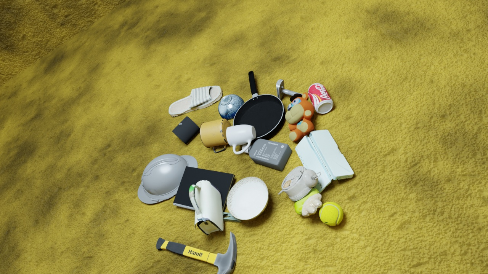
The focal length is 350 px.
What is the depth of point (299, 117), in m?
1.14
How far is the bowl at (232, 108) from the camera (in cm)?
141.4
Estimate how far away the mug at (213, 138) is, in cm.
132.3
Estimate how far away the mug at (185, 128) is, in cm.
144.6
